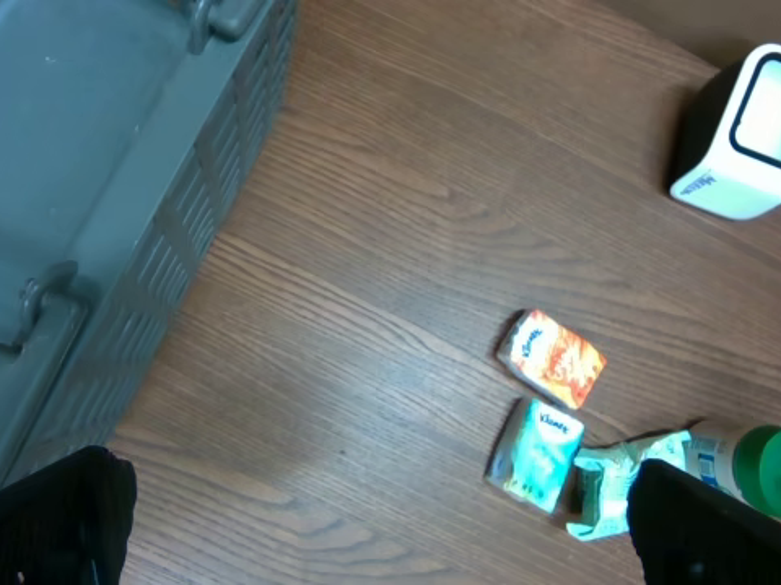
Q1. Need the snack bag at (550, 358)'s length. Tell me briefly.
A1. I'd guess 3.0 inches.

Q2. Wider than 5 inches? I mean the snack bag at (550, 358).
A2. no

